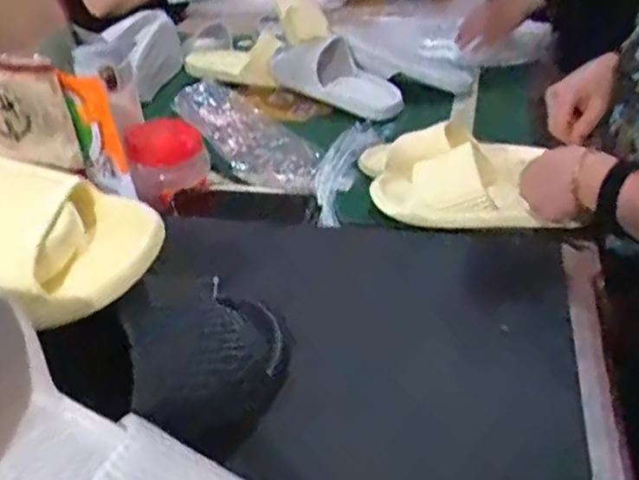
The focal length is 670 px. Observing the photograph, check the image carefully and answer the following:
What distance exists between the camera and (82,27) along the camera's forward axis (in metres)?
2.081

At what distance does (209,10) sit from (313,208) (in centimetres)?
134.6

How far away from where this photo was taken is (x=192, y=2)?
6.878 ft

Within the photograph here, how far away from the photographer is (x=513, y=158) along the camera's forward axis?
2.991 feet

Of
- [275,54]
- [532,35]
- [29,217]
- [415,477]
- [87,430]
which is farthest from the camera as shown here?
[532,35]

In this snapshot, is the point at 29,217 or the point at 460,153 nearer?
the point at 29,217

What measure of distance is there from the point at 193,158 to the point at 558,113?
0.525m

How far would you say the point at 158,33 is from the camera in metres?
1.453

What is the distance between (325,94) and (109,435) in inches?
42.72

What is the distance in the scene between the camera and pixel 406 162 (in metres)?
0.948

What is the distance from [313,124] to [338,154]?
0.292m

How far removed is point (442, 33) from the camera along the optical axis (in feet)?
5.703

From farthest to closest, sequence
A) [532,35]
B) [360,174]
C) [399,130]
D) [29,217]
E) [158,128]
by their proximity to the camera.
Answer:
[532,35]
[399,130]
[360,174]
[158,128]
[29,217]

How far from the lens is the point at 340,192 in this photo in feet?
3.046

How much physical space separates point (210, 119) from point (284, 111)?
171 mm

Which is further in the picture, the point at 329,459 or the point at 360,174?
the point at 360,174

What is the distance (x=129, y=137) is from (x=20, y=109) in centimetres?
13.3

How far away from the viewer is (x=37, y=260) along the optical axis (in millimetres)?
353

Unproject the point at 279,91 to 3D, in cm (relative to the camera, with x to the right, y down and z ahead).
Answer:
(-7.8, -28.7, 129.3)

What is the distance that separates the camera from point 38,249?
0.356 metres

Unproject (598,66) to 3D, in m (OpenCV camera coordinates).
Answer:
(0.356, -0.222, 0.853)

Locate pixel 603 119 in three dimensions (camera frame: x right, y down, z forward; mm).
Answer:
(384, -163, 902)

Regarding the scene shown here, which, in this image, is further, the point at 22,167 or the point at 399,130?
the point at 399,130
